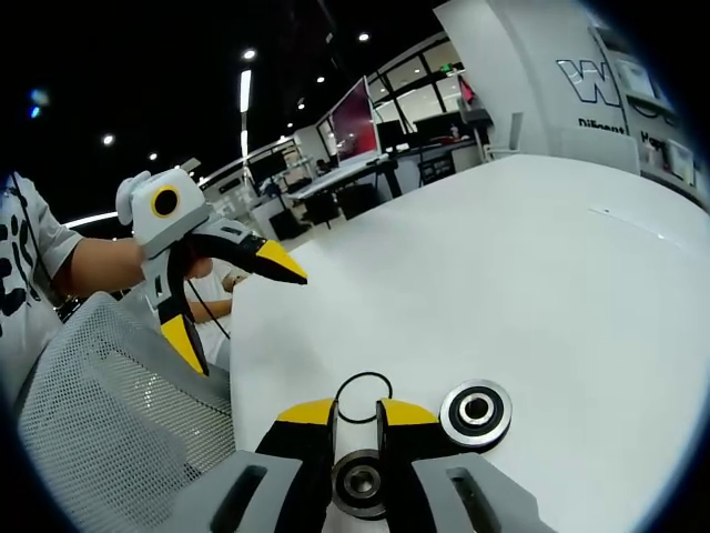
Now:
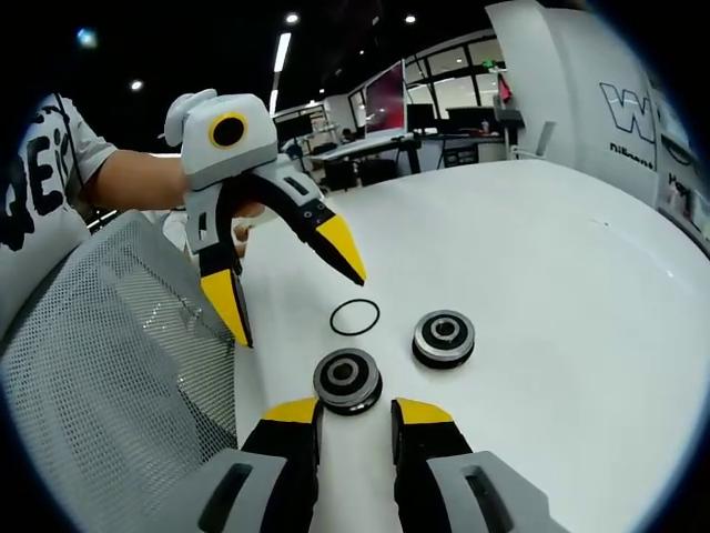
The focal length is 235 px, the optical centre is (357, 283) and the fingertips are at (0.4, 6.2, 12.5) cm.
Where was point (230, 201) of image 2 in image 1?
[181, 263]
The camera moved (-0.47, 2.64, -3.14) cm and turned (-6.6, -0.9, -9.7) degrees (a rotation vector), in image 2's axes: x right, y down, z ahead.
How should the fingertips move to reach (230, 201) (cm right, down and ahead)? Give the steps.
Match in image 1: (181, 263)
Lens distortion: too large to triangulate
Depth: about 16.9 cm
Right of the camera: about -10.7 cm
Down from the camera: about -6.9 cm
Offset = (right, down, depth) - fingertips = (-10.7, -6.9, 16.9) - (0.4, 6.2, 12.5) = (-11.1, -13.1, 4.4) cm
Between the fingers? no
